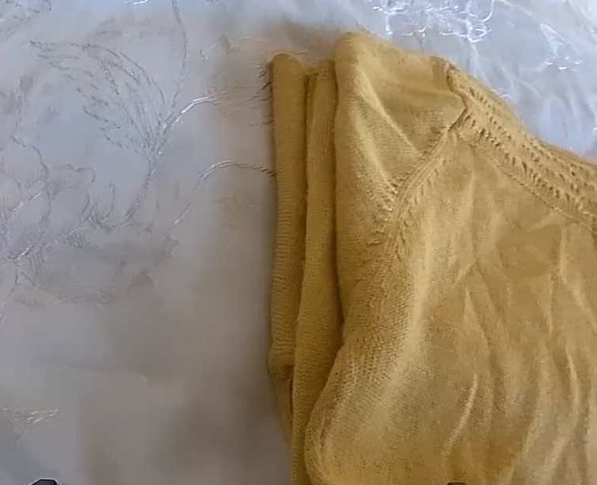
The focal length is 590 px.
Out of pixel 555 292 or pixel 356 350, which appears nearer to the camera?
pixel 356 350

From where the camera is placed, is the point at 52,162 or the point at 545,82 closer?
the point at 52,162

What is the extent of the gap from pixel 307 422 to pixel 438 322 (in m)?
0.065

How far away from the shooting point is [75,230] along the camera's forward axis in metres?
0.187

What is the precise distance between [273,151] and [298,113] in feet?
0.073

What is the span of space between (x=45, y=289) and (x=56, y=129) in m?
0.064

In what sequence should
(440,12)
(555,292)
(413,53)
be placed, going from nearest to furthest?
(555,292), (413,53), (440,12)

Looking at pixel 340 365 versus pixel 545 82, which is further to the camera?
pixel 545 82

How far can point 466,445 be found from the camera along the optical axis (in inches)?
7.80

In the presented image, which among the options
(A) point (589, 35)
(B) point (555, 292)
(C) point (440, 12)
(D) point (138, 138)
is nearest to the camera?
(D) point (138, 138)

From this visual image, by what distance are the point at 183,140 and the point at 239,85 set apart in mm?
43

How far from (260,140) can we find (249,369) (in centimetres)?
9.6

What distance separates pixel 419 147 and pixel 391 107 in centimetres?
2.2

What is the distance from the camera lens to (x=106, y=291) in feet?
0.599

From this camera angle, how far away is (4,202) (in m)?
0.180

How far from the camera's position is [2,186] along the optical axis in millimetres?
183

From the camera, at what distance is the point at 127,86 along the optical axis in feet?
0.730

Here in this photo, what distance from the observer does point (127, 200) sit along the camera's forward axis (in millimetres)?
200

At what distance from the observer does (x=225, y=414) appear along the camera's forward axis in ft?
0.594

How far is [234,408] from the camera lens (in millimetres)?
183

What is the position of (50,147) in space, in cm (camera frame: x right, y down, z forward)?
(-8.8, -3.7, 19.7)

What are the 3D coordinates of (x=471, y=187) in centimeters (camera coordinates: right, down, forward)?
(7.7, -2.6, 25.2)

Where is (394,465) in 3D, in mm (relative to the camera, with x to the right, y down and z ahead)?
(33, 73, 182)
